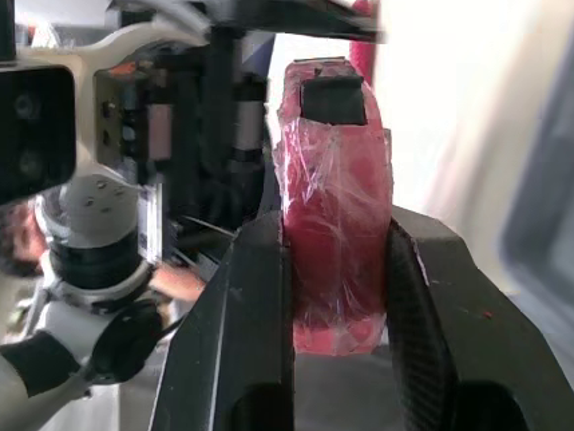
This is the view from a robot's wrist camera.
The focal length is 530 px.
<question>Is pixel (463, 315) or is pixel (499, 176) the farther one from the camera?</question>
<answer>pixel (499, 176)</answer>
<question>Say how far pixel (499, 176) is from pixel (476, 171). (Unit: cm)</question>
<answer>1.8</answer>
<question>Estimate the real-world distance between pixel (479, 316) and pixel (276, 159). (Unit: cm)</question>
<answer>4.3</answer>
